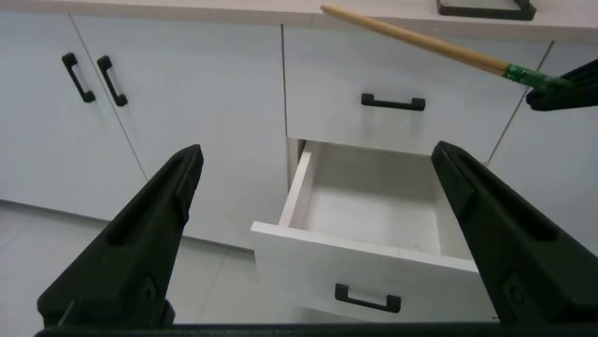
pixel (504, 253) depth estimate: 88 millimetres
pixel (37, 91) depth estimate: 673 millimetres
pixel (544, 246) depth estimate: 79 millimetres
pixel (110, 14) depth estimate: 499 millimetres
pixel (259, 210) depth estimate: 772 millimetres
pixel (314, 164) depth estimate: 689 millimetres
